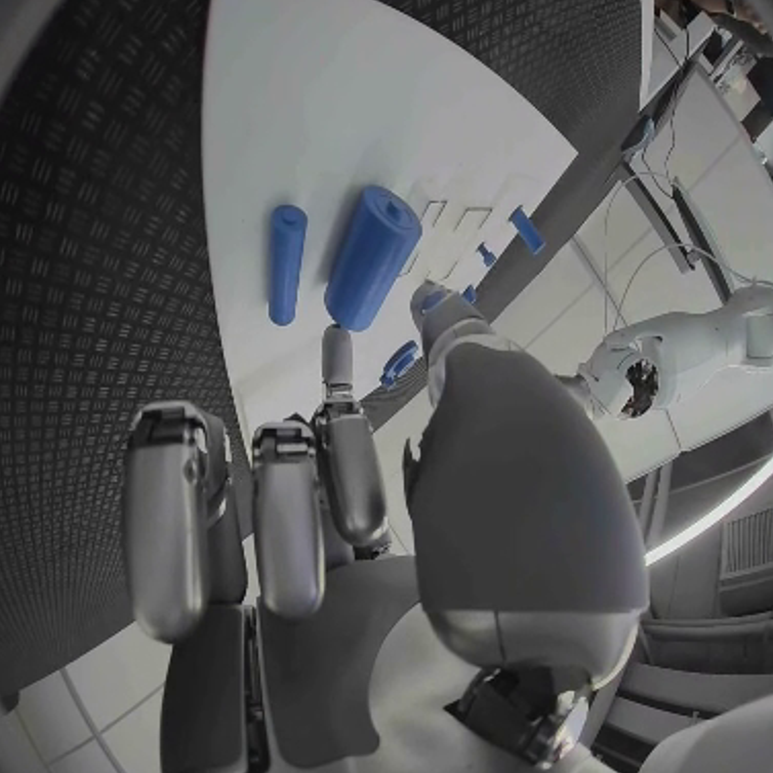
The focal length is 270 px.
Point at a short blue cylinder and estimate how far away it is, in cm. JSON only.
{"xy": [384, 230], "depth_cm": 11.0}
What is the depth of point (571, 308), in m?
1.413
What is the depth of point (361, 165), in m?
0.104
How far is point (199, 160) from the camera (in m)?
0.060
